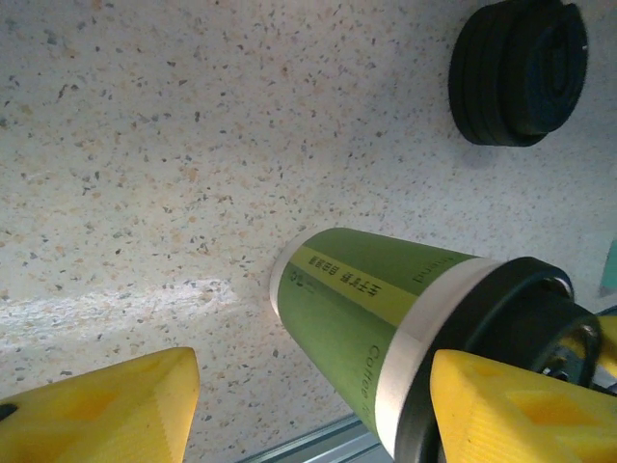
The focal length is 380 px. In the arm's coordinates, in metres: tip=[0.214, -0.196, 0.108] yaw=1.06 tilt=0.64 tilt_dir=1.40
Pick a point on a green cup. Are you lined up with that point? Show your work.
Green cup: at (357, 319)
Where the gripper would land if it went straight down: (190, 259)
Gap right in the picture: about 0.033 m
Gap up in the picture: about -0.006 m
Picture right, in the arm's axes = (cos(yaw), sin(yaw)) = (cos(1.06), sin(1.06)) = (0.489, 0.872)
Picture up, in the arm's axes = (-sin(yaw), cos(yaw)) = (-0.872, 0.489)
Move = gap right * picture right + gap up * picture up = 0.033 * (0.489, 0.872) + (-0.006) * (-0.872, 0.489) = (0.021, 0.026) m
New position = tip + move = (0.214, -0.196) + (0.021, 0.026) = (0.235, -0.170) m
Length of the move = sqrt(0.021^2 + 0.026^2) = 0.033 m
Lined up (within 0.02 m)? 0.033 >= 0.02, so no
